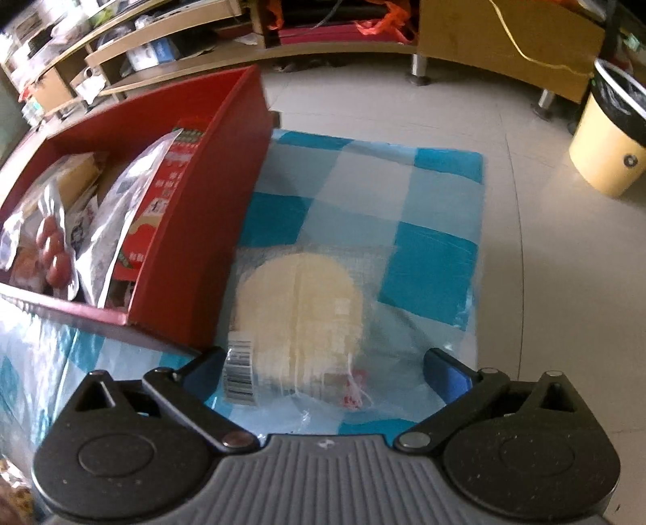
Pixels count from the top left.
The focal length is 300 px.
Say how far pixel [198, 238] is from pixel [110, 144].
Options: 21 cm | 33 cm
21 cm
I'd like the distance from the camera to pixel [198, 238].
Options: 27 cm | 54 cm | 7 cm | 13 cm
13 cm
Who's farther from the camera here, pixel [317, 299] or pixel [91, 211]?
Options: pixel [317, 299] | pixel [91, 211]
pixel [91, 211]
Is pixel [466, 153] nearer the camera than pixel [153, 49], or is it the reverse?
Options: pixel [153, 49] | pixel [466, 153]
pixel [466, 153]
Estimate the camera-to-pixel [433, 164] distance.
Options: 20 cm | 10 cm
20 cm
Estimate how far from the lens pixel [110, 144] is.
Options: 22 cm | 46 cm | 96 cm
22 cm
